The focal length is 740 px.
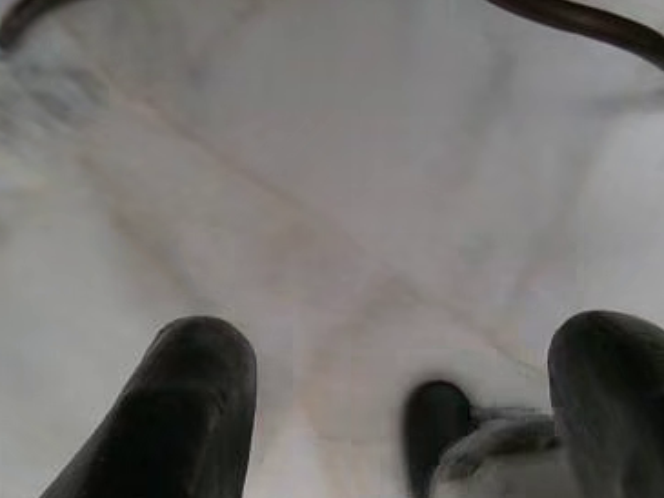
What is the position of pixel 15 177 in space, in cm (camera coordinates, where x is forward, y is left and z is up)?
(68.5, 28.7, 6.4)

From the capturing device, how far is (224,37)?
2.232ft

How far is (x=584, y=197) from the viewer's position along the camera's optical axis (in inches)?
25.13

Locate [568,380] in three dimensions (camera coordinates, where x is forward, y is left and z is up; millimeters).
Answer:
(95, -31, -17)

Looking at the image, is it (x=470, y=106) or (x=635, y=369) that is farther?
(x=470, y=106)

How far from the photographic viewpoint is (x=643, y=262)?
0.628 metres

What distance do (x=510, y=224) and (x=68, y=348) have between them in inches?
16.01

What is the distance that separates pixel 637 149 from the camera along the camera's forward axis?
639 millimetres

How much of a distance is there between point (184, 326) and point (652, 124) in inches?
24.77

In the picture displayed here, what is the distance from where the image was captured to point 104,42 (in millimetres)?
690

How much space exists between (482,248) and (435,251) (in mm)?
41

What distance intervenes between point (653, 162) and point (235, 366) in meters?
0.625

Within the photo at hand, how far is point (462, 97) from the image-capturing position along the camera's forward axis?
2.153 feet

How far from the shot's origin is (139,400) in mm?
74

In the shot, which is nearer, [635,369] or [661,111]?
[635,369]

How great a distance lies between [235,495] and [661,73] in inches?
25.91

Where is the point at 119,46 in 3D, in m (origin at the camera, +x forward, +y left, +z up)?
(0.689, 0.192, 0.181)

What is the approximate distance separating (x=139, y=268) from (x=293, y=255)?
0.456 feet

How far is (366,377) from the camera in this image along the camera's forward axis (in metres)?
0.636

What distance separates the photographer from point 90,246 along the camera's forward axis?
0.671 metres

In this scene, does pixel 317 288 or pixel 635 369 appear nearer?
pixel 635 369
